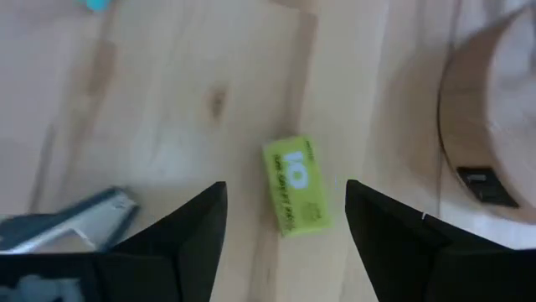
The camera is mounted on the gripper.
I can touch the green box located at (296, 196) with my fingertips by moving zero centimetres right, two centimetres down and three centimetres forward.
